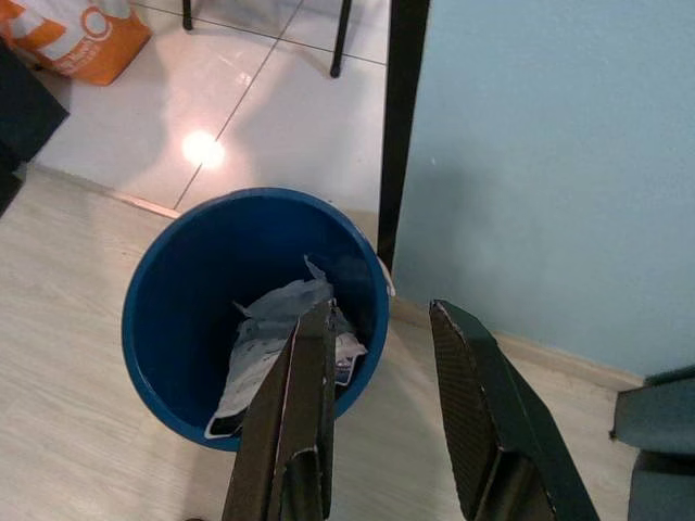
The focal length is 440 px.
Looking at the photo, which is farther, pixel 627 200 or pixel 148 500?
pixel 148 500

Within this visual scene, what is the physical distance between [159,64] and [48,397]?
0.754 m

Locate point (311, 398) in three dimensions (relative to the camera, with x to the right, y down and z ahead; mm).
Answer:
(-6, 24, 75)

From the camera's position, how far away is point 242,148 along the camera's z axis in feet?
3.083

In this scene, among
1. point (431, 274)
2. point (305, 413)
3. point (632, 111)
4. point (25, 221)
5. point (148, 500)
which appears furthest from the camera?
point (25, 221)

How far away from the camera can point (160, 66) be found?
103.8cm

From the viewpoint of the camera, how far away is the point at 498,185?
1.218 feet

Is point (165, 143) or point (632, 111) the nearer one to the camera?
point (632, 111)

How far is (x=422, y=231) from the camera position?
0.492 metres

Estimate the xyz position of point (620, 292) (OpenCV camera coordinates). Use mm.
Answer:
(281, 37, 455)

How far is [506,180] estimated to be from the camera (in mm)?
363

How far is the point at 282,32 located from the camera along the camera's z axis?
1.069 metres

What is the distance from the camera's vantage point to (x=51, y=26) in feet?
2.847

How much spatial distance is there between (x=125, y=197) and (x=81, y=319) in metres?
0.258

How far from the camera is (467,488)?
8.2 centimetres

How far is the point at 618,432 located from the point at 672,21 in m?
0.680

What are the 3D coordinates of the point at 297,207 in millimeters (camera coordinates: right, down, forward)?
(-63, -61, 550)

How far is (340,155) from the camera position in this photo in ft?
3.013

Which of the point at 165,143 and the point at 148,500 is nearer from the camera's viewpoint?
the point at 148,500

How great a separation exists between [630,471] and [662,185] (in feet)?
1.918

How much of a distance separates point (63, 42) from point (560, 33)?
1.015 m

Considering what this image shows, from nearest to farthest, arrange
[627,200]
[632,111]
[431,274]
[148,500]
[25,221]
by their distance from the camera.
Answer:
[632,111] → [627,200] → [431,274] → [148,500] → [25,221]

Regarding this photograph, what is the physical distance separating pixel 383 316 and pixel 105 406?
21.58 inches
